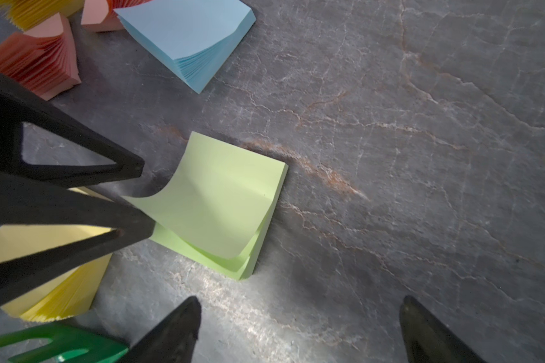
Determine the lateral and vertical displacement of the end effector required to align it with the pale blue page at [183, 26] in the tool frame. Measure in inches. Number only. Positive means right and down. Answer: [-3.6, -4.6]
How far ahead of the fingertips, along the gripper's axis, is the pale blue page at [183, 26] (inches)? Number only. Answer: 5.5
